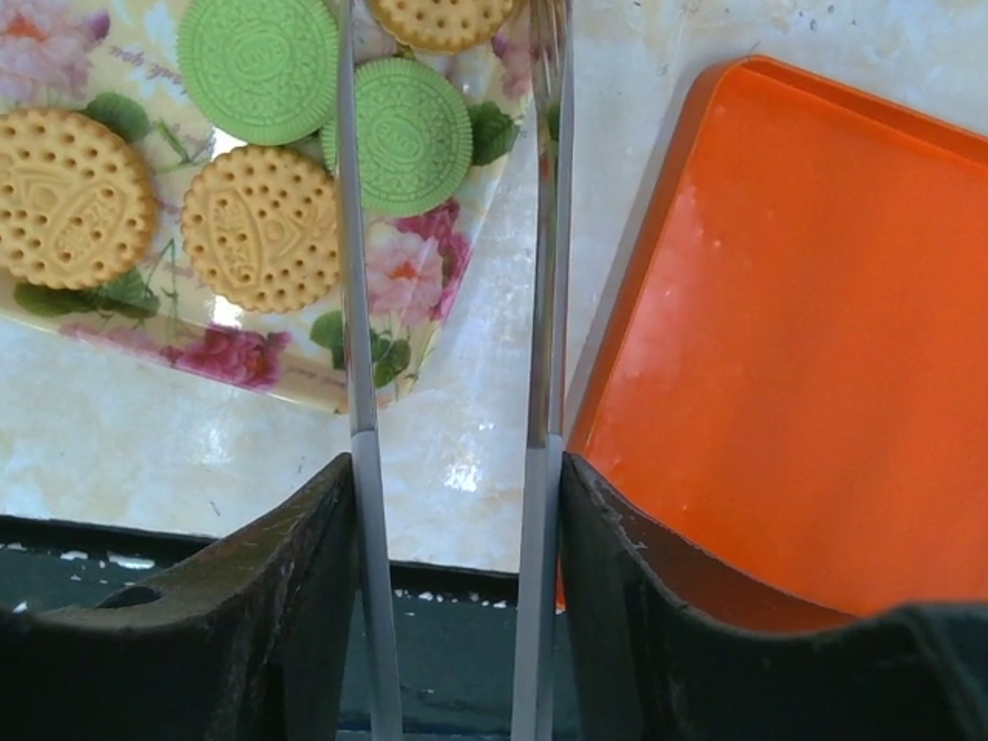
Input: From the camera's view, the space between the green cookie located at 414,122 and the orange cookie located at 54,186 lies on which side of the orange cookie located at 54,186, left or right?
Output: right
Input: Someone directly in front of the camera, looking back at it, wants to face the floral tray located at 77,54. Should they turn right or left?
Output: right
